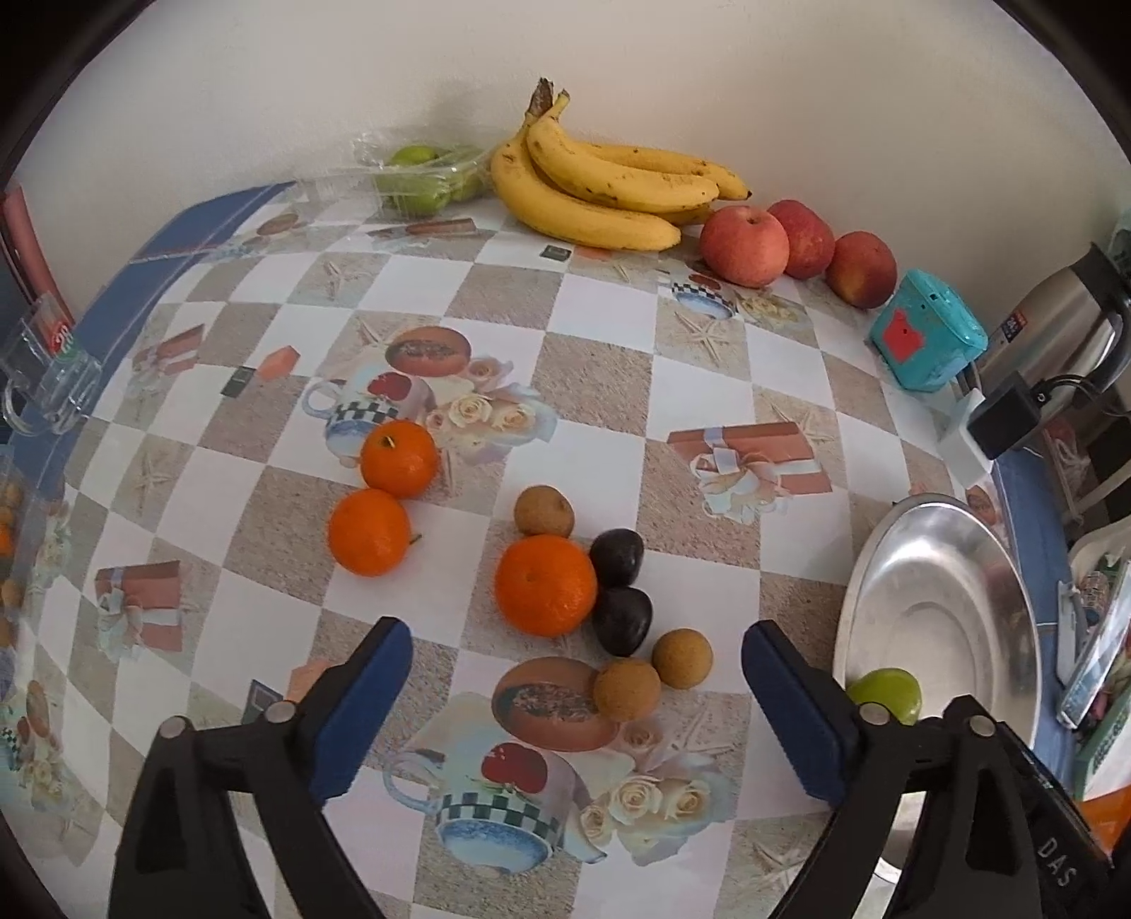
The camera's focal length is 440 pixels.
If you packed items into a bag while scanning the picture left to right, would the brown fruit near <543, 508> go in after the green fruit near <893, 687>?
Answer:
no
If the arm slides the dark fruit near <622, 613> to the left in the image, does that move it toward or away from the green fruit near <893, 687>?
Answer:
away from
